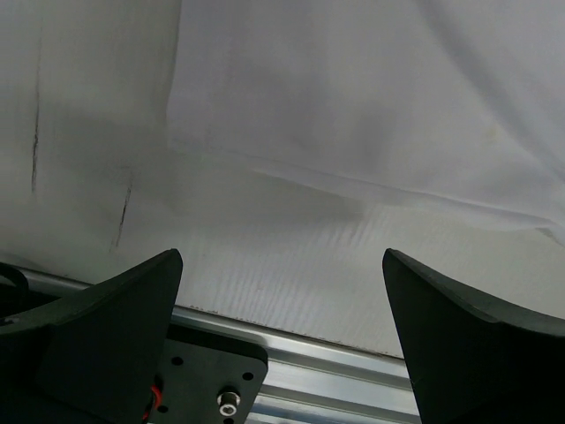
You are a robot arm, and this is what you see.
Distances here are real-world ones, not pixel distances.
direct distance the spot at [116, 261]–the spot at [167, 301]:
6 centimeters
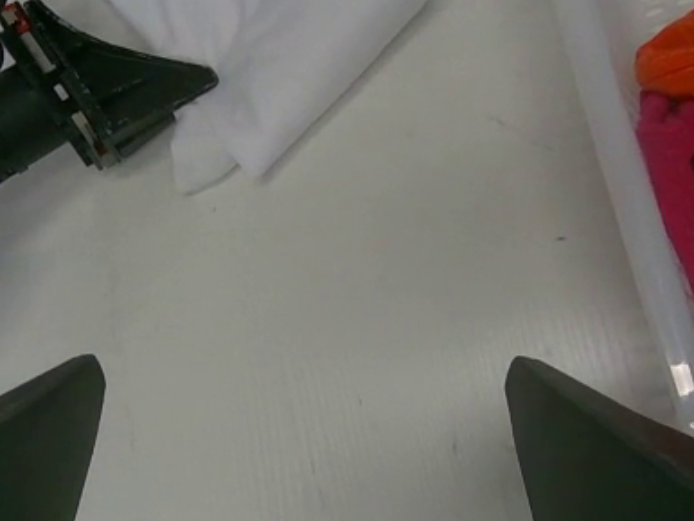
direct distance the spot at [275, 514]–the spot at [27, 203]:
30 centimeters
